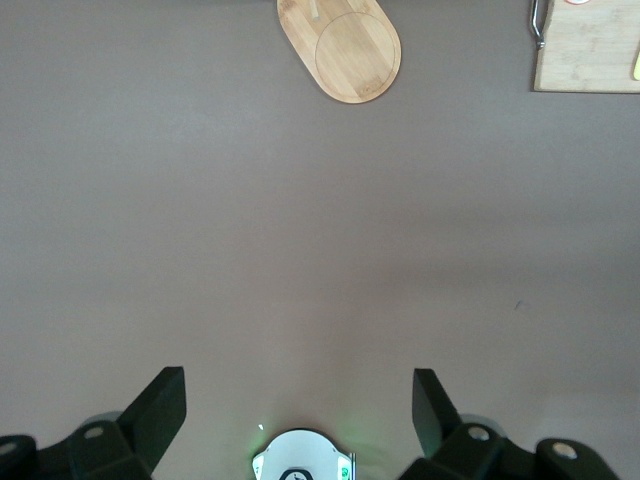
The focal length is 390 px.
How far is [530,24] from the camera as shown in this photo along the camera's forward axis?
0.574 meters

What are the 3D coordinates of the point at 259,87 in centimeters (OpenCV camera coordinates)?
(-9.9, -24.4, 60.2)

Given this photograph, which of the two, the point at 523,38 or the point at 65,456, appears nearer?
the point at 65,456

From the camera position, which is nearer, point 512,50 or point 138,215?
point 512,50

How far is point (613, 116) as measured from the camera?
1.975 ft

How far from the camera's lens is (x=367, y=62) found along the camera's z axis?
582 mm

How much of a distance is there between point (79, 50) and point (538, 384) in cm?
95.9

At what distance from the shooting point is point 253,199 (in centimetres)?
64.1

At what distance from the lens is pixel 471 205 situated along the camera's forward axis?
2.087ft

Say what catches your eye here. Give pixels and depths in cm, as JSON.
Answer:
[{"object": "board", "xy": [585, 60], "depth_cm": 57.0}]

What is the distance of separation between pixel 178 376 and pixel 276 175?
1.682 ft

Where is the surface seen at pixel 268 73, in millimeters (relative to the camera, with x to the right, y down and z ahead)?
(-85, -264, 598)

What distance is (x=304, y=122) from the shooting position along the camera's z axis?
24.12 inches

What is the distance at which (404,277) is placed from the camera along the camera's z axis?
0.665m

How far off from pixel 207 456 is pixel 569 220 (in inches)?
31.10

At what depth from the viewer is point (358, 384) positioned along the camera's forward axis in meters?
0.711

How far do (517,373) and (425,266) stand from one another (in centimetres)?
27.0

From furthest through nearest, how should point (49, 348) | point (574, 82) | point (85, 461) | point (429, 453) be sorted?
point (49, 348) > point (574, 82) > point (429, 453) > point (85, 461)
